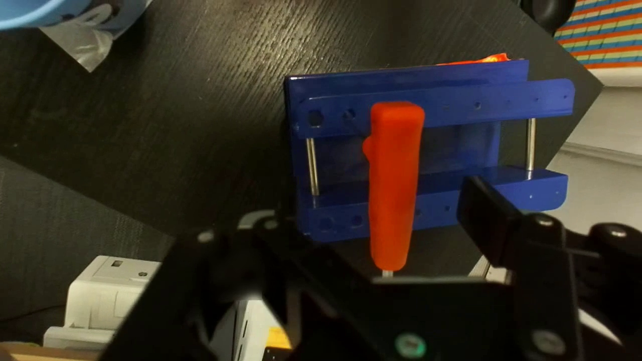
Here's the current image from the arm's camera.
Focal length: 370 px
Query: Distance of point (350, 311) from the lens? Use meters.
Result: 0.074 m
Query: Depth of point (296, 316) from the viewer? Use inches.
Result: 4.0 in
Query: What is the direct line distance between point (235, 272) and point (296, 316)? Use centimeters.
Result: 2.4 cm
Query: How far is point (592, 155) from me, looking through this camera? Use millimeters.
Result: 1216 mm
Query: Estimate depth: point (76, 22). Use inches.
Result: 8.2 in
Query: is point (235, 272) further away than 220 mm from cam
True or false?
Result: False
